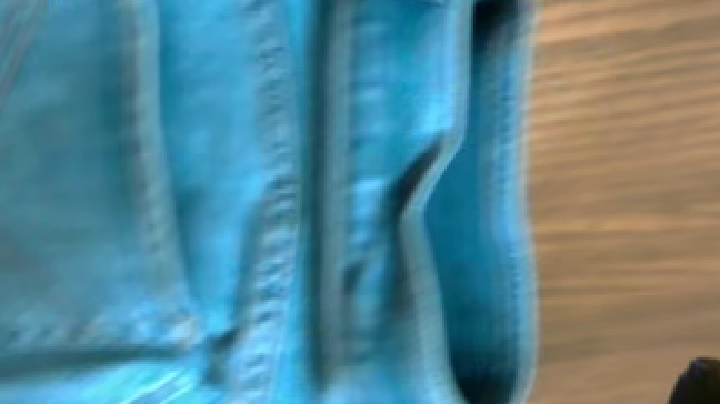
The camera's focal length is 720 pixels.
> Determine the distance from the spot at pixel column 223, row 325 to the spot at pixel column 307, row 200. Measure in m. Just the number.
0.050
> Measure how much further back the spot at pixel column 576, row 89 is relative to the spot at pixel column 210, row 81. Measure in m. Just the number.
0.133
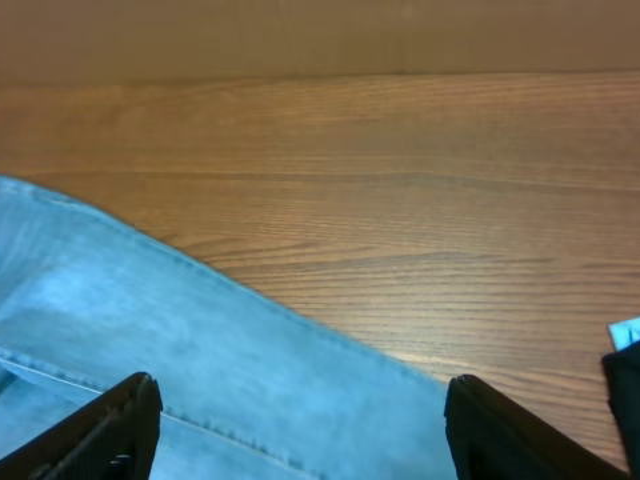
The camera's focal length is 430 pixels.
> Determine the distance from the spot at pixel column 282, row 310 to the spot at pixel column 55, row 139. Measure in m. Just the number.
0.476
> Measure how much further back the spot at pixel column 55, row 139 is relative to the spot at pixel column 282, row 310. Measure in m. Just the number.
0.160
